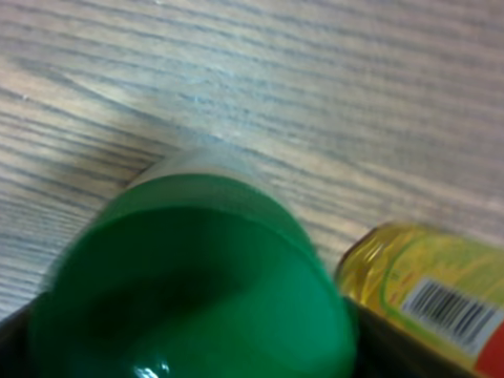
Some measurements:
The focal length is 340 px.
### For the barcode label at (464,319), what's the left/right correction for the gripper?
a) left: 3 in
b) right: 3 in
b

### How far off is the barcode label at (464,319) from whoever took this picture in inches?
4 in

